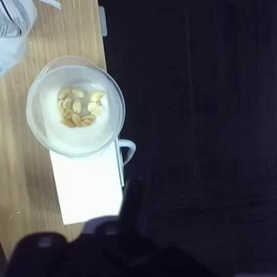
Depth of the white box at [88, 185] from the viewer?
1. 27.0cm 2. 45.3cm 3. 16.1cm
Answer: 2.
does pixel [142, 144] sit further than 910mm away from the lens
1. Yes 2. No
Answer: 1.
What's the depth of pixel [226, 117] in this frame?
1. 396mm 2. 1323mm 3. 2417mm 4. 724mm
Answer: 2.
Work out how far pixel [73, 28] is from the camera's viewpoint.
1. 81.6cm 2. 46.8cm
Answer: 2.
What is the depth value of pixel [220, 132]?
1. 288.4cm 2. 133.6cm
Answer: 2.
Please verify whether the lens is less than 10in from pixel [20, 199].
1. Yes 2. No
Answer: 2.
